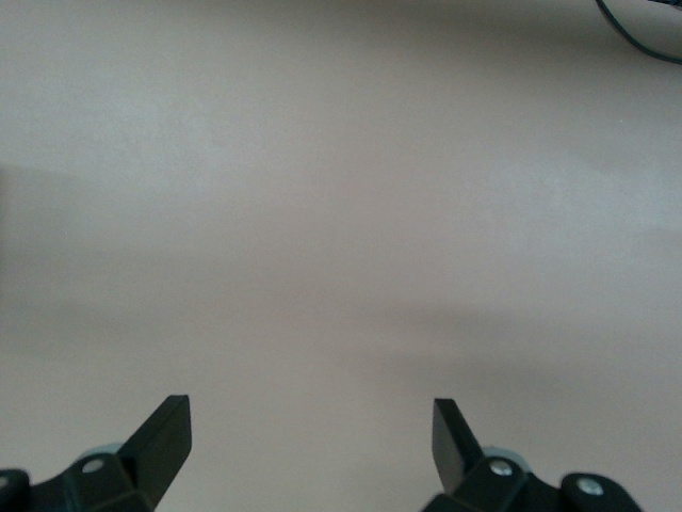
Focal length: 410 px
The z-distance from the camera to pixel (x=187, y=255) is 0.555 m.
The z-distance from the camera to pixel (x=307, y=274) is 0.563 m.
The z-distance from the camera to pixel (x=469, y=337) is 0.580 m.
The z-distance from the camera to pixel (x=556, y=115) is 0.551 m.
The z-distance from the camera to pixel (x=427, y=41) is 0.535 m.
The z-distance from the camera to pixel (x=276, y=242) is 0.557 m.
